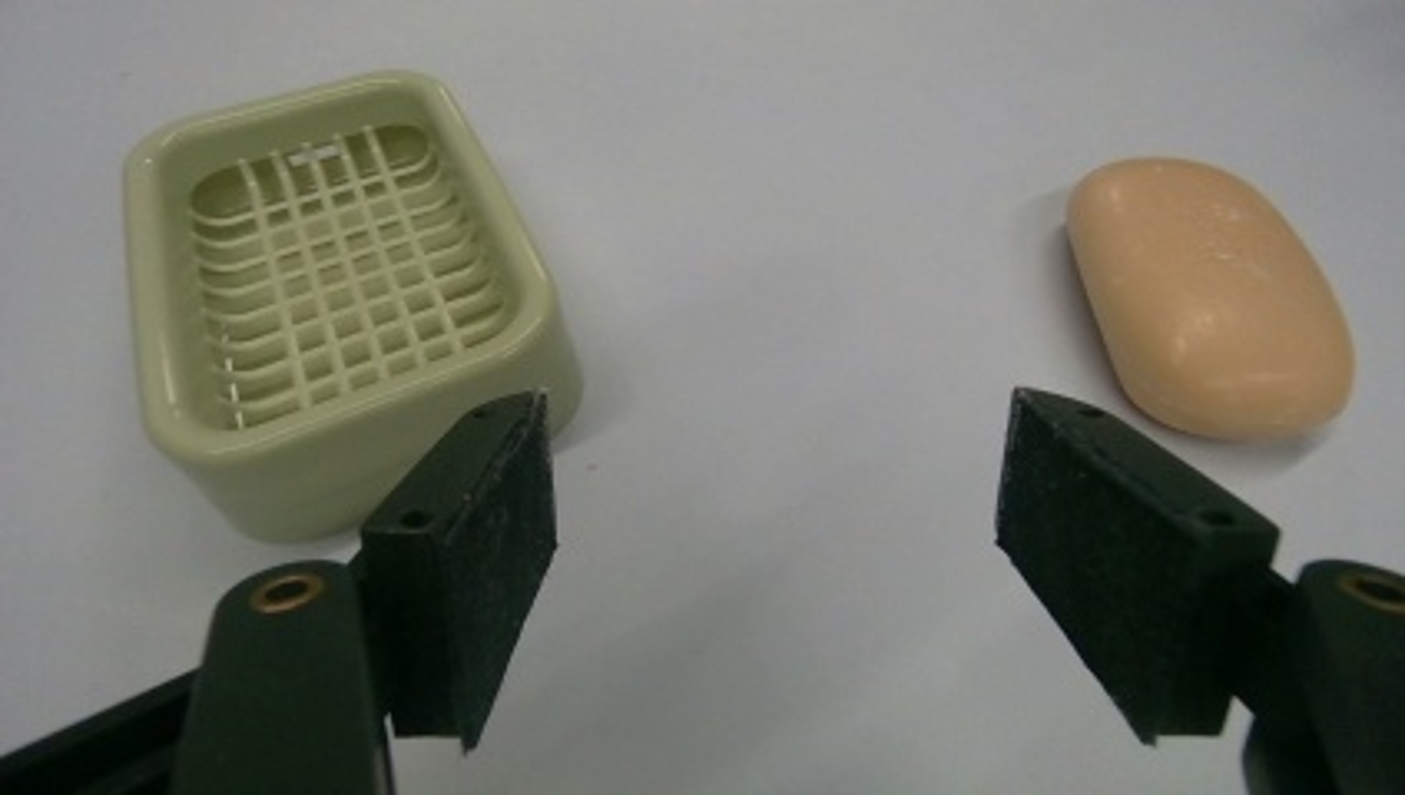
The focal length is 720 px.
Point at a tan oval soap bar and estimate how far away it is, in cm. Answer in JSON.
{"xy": [1221, 322], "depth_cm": 16.7}
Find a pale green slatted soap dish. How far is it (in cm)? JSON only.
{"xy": [349, 313], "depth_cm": 17.5}
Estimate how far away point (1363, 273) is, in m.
0.21
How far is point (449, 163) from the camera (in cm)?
19.5
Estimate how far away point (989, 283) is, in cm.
20.6
